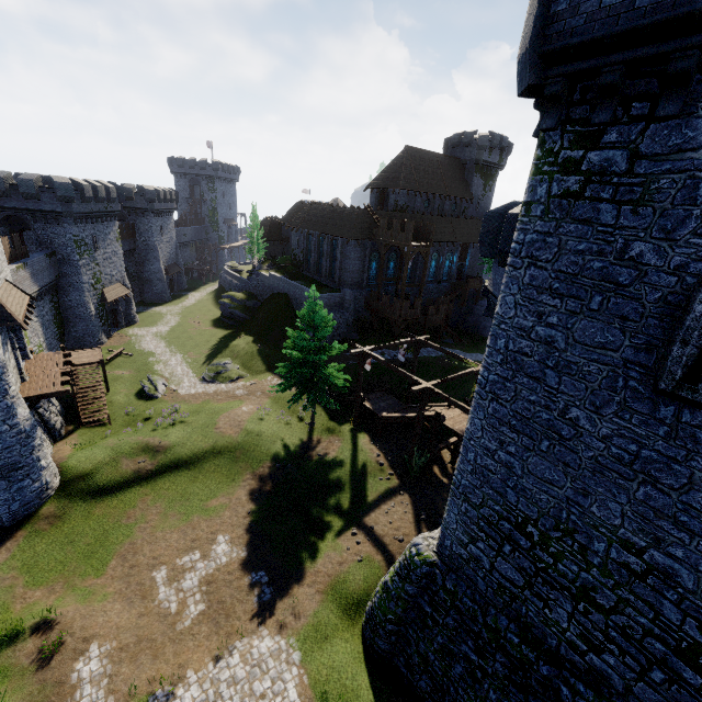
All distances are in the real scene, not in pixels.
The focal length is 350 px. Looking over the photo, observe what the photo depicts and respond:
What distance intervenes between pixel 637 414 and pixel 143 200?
62.5m

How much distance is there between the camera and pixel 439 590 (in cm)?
1192

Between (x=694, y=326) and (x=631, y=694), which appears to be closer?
(x=694, y=326)

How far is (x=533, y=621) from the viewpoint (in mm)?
9664

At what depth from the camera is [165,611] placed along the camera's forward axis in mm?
15109

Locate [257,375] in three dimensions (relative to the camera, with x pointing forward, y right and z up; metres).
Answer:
(36.75, -9.82, -2.58)

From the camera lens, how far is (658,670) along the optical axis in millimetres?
7422

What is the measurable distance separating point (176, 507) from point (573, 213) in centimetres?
2332

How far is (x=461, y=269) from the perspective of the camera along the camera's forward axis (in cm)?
5384

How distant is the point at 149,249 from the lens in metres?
55.1

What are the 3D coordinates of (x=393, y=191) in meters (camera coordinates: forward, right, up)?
(45.22, 5.44, 20.56)

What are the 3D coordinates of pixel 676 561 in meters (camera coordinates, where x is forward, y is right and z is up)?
(6.87, 6.37, -4.11)

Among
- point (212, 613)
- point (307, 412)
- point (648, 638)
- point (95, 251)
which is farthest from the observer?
point (95, 251)

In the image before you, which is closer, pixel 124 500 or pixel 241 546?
pixel 241 546

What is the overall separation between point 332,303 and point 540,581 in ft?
111

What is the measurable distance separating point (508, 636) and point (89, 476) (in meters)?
22.8

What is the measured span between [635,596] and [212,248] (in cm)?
8146

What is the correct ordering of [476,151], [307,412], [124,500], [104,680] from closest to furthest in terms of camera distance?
[104,680] → [124,500] → [307,412] → [476,151]

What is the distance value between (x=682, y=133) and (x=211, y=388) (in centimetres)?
3438

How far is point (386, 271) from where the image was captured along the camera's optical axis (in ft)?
146

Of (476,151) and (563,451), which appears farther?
(476,151)

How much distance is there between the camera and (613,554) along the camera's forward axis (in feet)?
25.5

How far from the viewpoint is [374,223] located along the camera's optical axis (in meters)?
41.6
